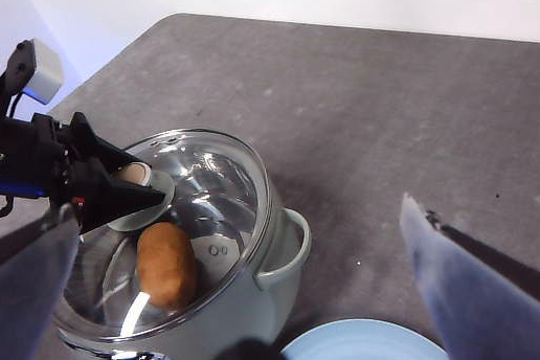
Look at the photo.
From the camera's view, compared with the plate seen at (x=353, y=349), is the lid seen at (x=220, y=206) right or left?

left

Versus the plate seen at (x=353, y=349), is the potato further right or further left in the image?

left

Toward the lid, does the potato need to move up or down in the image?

up

